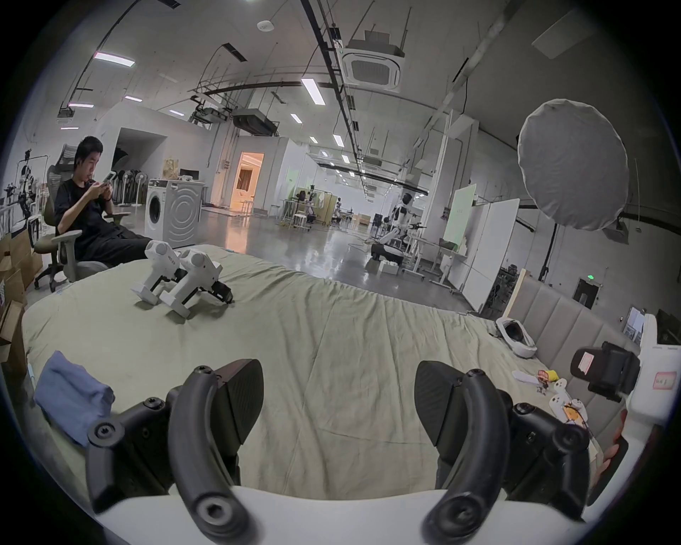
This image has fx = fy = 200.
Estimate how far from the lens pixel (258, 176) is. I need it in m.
6.225

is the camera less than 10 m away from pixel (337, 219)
Yes.

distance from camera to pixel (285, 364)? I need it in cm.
42.0

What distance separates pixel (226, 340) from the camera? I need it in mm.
427

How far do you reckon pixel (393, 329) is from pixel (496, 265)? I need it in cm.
253.8

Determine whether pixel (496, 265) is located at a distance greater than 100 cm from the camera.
Yes.

